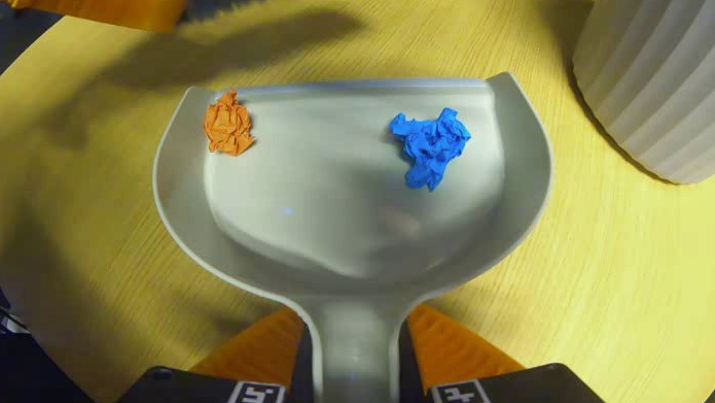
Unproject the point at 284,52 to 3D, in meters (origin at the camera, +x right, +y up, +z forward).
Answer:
(-0.059, 0.134, 0.233)

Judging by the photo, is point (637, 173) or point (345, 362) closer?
point (345, 362)

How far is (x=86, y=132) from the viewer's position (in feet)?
0.69

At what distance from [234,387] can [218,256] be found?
3.18 inches

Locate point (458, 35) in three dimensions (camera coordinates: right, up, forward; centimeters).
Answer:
(8.7, 15.6, 23.6)

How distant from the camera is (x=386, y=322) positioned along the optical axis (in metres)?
0.11

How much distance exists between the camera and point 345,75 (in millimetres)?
220

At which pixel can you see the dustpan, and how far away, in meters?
(353,191), 0.171 meters

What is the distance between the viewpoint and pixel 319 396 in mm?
81

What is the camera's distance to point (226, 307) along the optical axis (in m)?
0.16

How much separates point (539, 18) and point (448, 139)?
23.5 centimetres

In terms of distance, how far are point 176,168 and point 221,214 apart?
1.48 inches

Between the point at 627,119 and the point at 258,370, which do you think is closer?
the point at 258,370

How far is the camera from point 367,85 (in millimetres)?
174

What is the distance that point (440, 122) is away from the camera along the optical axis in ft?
0.56

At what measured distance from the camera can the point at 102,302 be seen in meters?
0.16

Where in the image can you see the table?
(620, 314)

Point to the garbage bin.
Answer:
(698, 36)

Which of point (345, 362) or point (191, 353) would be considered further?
point (191, 353)

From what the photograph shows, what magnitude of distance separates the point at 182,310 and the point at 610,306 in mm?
250
